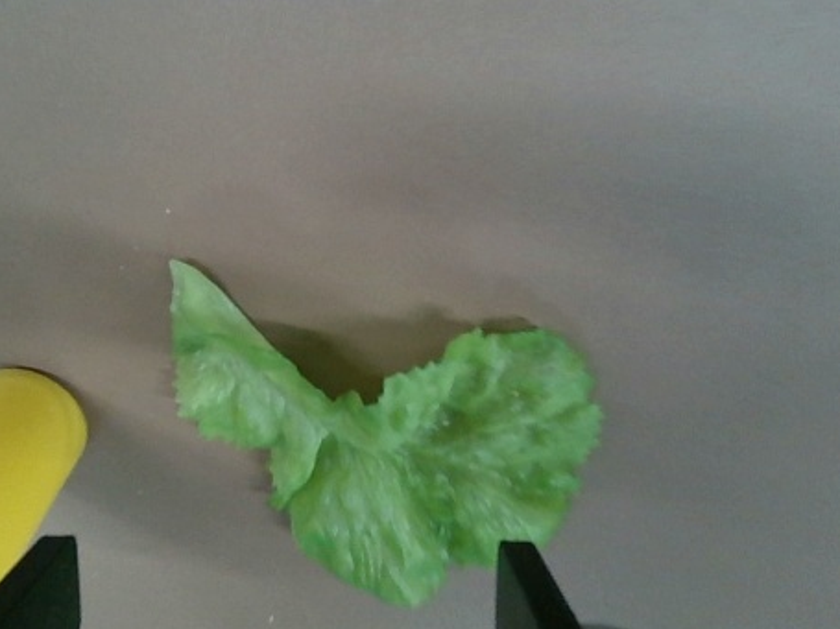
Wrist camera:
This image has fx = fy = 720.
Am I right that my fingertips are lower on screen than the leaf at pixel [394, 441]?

yes

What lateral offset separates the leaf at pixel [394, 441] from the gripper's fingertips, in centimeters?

right by 2.9 centimeters

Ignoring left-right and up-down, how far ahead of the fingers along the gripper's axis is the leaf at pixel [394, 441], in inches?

~2.8 inches

